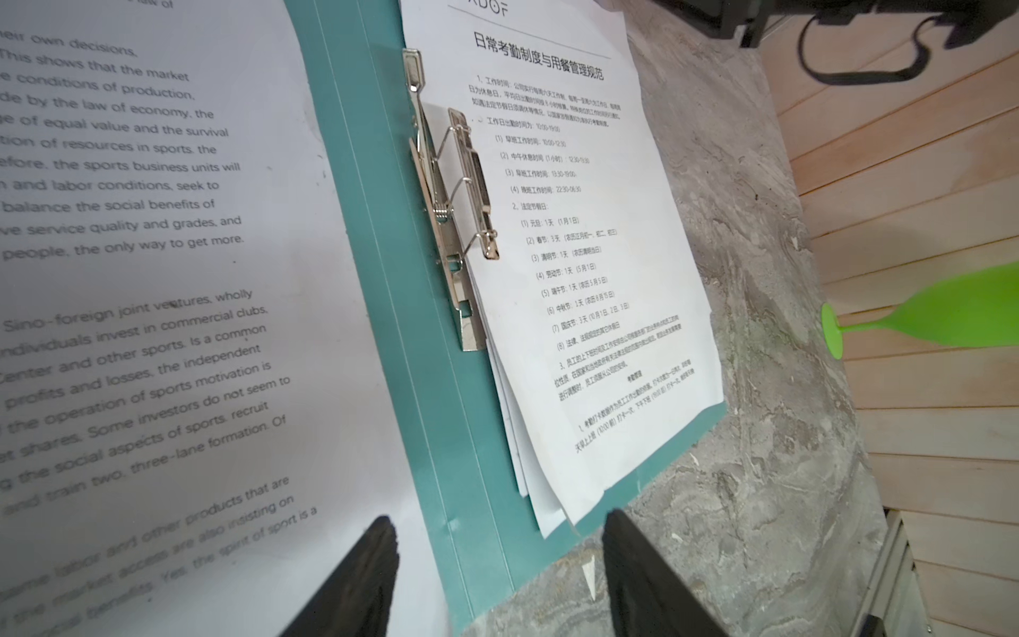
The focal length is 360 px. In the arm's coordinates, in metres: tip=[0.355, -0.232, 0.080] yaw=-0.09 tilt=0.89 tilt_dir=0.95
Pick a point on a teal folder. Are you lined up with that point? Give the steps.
Teal folder: pixel (490, 547)
Spot straight below the gripper: (414, 499)
Gap right in the image ≈ 0.038 m
Gap up in the image ≈ -0.023 m
Image right, in the arm's axes = (cos(yaw), sin(yaw)) = (cos(-0.09), sin(-0.09)) = (0.996, -0.090)
Image up, in the arm's axes = (-sin(yaw), cos(yaw)) = (0.090, 0.996)
Move = gap right × image right + gap up × image up = 0.038 × (0.996, -0.090) + (-0.023) × (0.090, 0.996) = (0.036, -0.026) m
New position = tip + move = (0.355, -0.232) + (0.036, -0.026) = (0.391, -0.258) m
Distance to move = √(0.036² + (-0.026)²) = 0.044 m
Lined up (within 0.02 m)? 0.044 ≥ 0.02, so no
